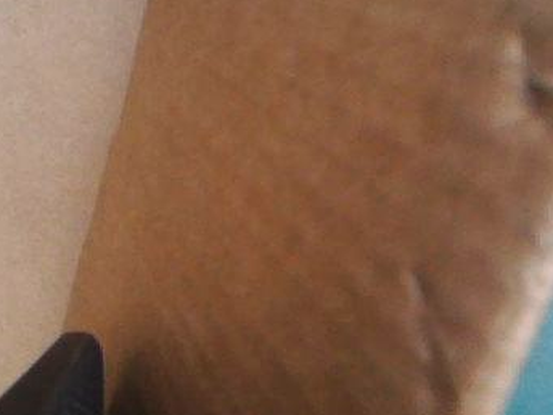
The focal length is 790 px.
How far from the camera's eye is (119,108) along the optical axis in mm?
150

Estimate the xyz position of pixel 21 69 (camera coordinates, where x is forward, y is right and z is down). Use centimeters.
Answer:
(15.0, -4.9, -2.7)

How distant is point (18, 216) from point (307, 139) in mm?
90

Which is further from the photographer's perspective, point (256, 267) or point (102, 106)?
point (102, 106)

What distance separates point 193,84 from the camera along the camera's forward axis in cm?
11.7

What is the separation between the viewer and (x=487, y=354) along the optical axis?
6.7 centimetres

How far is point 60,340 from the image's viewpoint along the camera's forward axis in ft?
0.368

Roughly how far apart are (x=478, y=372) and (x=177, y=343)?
50 millimetres

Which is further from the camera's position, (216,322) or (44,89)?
(44,89)

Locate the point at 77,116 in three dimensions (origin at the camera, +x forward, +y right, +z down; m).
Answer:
(0.151, -0.039, -0.018)

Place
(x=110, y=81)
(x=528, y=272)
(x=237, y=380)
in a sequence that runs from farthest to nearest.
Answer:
(x=110, y=81) > (x=237, y=380) > (x=528, y=272)

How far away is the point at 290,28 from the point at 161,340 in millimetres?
47

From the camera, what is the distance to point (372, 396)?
0.242 feet

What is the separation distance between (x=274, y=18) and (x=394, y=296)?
0.042 metres

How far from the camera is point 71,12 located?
5.77 inches

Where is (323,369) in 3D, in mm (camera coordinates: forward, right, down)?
(79, 5, 16)

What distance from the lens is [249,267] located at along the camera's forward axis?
0.306 feet

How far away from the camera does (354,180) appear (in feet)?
0.260

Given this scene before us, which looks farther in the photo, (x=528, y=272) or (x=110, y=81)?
(x=110, y=81)

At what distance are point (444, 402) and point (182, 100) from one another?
6.7cm

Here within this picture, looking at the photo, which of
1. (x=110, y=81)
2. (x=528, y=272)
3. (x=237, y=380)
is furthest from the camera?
(x=110, y=81)

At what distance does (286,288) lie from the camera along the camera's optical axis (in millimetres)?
86
